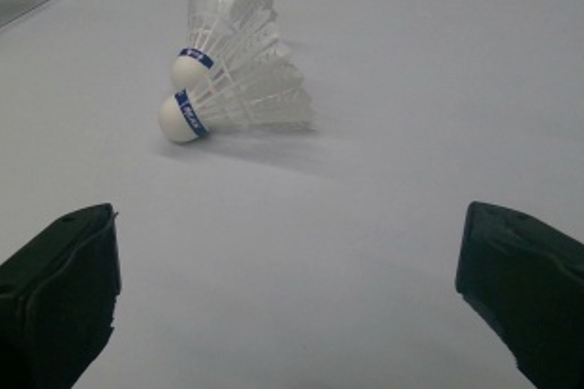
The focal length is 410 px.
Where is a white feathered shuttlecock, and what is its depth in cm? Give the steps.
Position in the image: (252, 96)
Edges: (162, 106), (304, 91)
Size in pixels = √((304 − 162)² + (106 − 91)²) = 143 px
Physical size ≈ 7.5 cm
Depth = focal length × physical size ÷ size in pixels = 410 × 7.5 ÷ 143 = 21.5 cm
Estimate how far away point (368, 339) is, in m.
0.141
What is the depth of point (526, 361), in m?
0.075
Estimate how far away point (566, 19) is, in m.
0.272
